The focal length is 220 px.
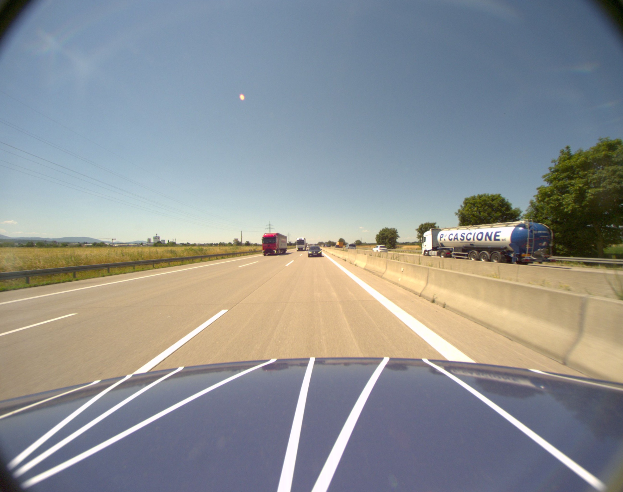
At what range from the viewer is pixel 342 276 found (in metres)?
11.2

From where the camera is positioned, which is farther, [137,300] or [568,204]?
[568,204]

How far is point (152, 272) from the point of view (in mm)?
15838

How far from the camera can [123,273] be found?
1471 cm

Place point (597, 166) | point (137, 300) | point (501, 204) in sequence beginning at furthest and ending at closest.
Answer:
point (501, 204) → point (597, 166) → point (137, 300)

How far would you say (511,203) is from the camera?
31.3 m

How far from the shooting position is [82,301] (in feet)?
24.2

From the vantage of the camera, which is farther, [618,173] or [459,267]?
[618,173]

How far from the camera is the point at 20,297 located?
8.33m

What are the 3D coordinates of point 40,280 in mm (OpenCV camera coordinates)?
(-15213, 1775, 12217)

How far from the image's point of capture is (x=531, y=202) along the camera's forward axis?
25.4 metres

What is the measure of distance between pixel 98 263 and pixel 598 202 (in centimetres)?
4111

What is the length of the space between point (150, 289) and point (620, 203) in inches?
1478

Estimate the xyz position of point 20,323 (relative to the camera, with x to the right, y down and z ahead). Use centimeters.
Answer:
(-696, 179, 520)

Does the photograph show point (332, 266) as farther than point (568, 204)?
No

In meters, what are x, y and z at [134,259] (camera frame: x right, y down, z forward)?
(-16.25, 0.98, 20.00)

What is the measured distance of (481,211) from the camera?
3183cm

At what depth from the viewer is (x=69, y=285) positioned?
11106 millimetres

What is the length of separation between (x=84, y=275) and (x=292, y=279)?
14.5 meters

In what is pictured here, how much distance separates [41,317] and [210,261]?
70.6 feet

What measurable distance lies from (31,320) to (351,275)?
1092 cm

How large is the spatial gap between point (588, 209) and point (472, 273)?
80.1ft

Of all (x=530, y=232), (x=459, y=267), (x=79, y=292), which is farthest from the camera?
(x=530, y=232)
